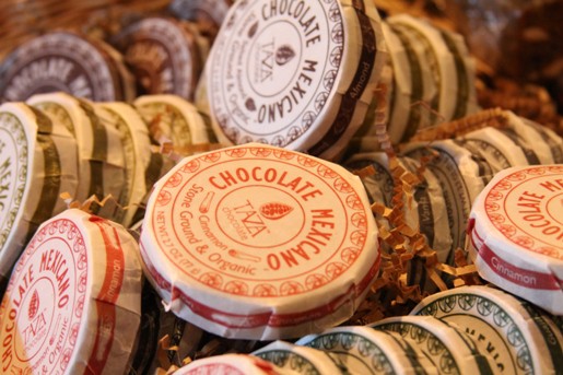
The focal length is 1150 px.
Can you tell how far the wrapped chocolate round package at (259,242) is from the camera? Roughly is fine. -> Roughly 41 cm from the viewpoint.
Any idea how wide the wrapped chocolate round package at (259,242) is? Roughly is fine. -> Roughly 8 cm.
